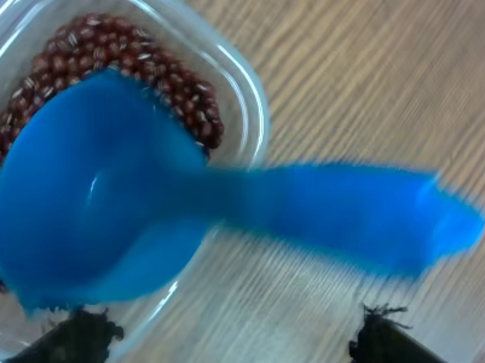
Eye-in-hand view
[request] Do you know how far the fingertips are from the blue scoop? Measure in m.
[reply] 0.099
